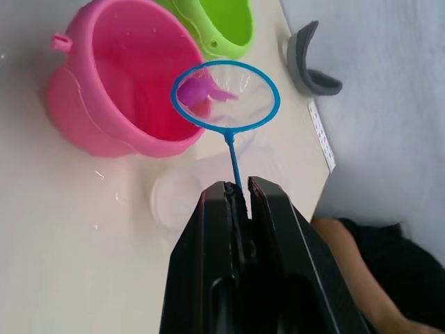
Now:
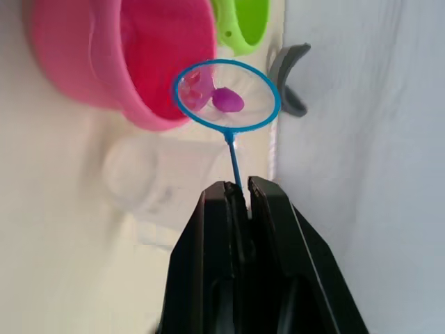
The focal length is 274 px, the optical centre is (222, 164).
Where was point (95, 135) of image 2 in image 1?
[133, 179]
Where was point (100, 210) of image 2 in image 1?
[160, 246]
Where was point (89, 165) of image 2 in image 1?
[136, 208]
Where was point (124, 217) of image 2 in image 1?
hidden
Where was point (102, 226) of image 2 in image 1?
[167, 261]
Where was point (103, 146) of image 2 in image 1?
[143, 187]
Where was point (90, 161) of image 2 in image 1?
[136, 204]
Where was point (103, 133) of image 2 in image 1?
[140, 175]
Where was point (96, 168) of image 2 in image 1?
[144, 208]
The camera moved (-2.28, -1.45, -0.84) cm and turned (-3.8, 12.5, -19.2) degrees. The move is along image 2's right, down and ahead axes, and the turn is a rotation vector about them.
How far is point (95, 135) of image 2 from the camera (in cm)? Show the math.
Match in image 1: (133, 179)
Lens distortion: small
With the camera's turn undone = (133, 179) rotated by (3.8, -12.5, 19.2) degrees = (65, 118)
Disparity in x = 65 - 95 = -30 px
Pixels from centre = 65 - 222 = -157 px
Depth = (focal length * move right - pixels from centre * move ahead) / disparity = (274 * (-2.28) - (-157) * (-0.84)) / (-30) = (-624.72 - 131.88) / (-30) = -756.6 / (-30) = 25.2 cm
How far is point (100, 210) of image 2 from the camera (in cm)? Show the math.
Match in image 1: (160, 246)
Lens distortion: small
With the camera's turn undone = (160, 246) rotated by (3.8, -12.5, 19.2) degrees = (72, 196)
Disparity in x = 72 - 100 = -28 px
Pixels from centre = 72 - 222 = -150 px
Depth = (focal length * move right - pixels from centre * move ahead) / disparity = (274 * (-2.28) - (-150) * (-0.84)) / (-28) = (-624.72 - 126) / (-28) = -750.72 / (-28) = 26.8 cm
